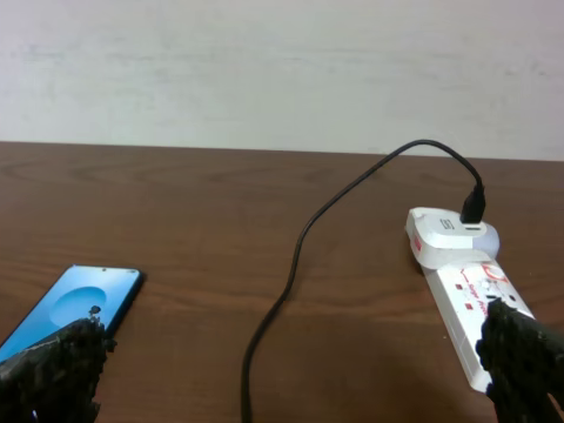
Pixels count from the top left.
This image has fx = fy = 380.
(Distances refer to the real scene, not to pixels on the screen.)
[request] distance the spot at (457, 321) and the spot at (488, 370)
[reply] 22 cm
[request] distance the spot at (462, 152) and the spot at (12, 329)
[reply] 61 cm
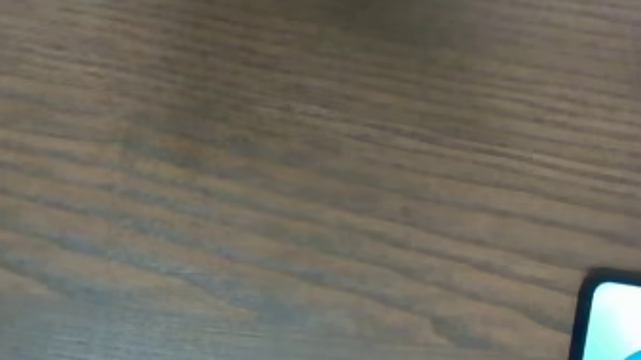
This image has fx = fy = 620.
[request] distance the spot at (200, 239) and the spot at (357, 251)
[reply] 7 cm
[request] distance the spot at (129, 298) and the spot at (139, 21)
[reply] 12 cm
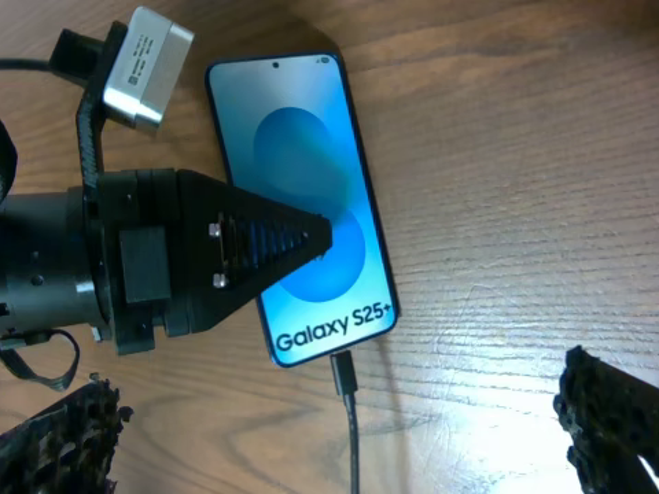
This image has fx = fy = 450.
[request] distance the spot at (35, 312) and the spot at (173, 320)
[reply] 5 cm
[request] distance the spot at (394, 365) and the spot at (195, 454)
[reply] 21 cm
